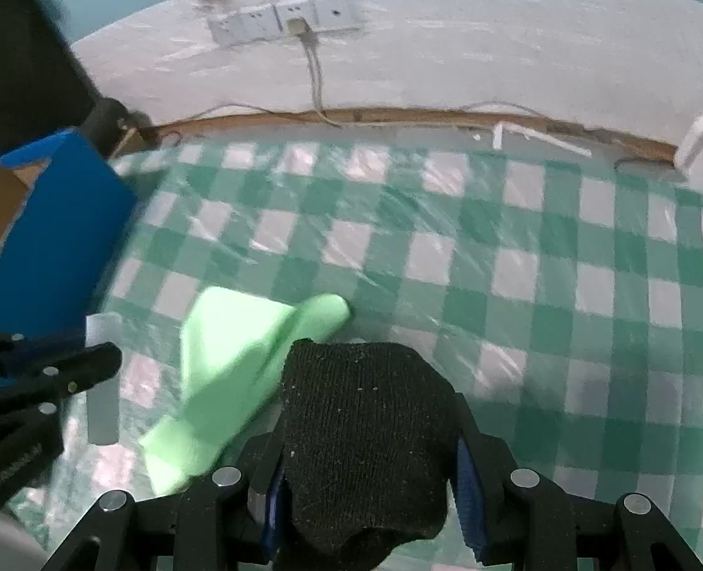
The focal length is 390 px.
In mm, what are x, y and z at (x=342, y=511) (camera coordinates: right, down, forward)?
(-2, 49, 74)

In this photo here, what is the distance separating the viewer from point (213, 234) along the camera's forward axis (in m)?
0.31

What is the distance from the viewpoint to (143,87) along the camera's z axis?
2.972ft

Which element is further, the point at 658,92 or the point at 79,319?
the point at 658,92

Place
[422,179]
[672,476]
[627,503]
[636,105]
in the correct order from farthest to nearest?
[636,105]
[422,179]
[672,476]
[627,503]

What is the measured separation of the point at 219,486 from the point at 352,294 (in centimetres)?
20.3

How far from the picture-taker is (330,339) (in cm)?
25.8

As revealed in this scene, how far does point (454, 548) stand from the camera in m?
0.18

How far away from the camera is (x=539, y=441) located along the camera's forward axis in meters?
0.20

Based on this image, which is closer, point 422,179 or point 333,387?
point 333,387

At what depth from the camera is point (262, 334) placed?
0.26 meters

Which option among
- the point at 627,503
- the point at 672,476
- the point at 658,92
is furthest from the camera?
the point at 658,92

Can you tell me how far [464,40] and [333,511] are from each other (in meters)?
0.82

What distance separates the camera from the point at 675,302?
0.701ft

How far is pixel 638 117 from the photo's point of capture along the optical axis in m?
0.64

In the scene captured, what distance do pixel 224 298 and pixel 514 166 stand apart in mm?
240

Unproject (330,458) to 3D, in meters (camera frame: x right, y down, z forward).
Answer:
(-0.005, 0.039, 0.082)

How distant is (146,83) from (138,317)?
0.95 m

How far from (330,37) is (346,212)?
2.075 ft

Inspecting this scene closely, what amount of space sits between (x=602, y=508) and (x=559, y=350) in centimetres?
18.3

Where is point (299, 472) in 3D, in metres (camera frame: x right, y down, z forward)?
(-0.012, 0.041, 0.079)

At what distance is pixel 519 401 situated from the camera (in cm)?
21.8
